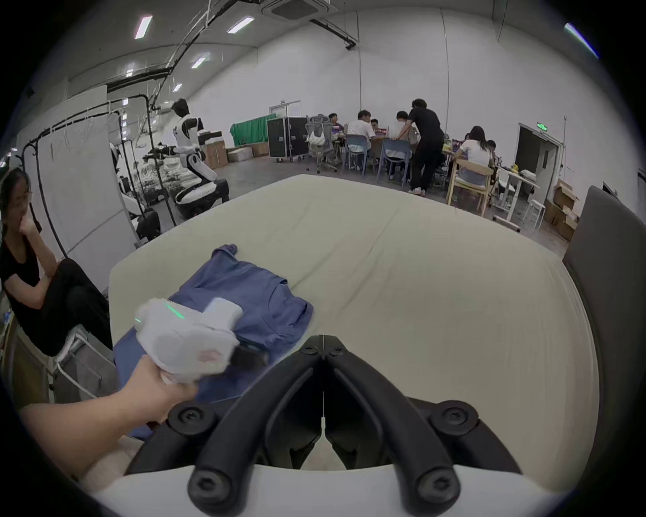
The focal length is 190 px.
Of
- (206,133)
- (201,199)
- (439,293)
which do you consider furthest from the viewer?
(206,133)

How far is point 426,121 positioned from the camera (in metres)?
1.858

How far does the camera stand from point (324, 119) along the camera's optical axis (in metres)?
2.868

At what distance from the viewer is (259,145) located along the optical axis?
6.380 m

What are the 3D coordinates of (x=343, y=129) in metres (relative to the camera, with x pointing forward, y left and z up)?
(3.612, -0.453, 2.857)

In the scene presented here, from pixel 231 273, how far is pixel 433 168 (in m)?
2.901

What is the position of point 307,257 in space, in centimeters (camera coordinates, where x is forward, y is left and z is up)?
(55.4, 4.6, 0.5)

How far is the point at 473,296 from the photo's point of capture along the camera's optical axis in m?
0.406

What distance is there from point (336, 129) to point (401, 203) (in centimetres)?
371.6

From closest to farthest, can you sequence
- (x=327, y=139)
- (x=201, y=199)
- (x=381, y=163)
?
(x=201, y=199)
(x=381, y=163)
(x=327, y=139)

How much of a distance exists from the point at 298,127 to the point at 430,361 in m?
5.724

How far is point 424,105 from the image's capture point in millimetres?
1850

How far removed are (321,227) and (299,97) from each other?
24.012ft

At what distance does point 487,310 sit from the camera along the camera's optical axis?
365mm

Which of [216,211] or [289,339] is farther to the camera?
[216,211]

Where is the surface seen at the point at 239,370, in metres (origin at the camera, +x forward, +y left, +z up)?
(0.292, 0.153, -0.205)

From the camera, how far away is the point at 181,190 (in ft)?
7.826

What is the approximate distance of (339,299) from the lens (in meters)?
0.429

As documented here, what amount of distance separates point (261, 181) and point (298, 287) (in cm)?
344.5

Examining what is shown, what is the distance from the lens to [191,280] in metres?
0.457

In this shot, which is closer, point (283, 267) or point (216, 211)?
point (283, 267)

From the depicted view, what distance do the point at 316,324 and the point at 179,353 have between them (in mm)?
264

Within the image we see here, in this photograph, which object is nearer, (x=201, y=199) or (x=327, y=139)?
(x=201, y=199)
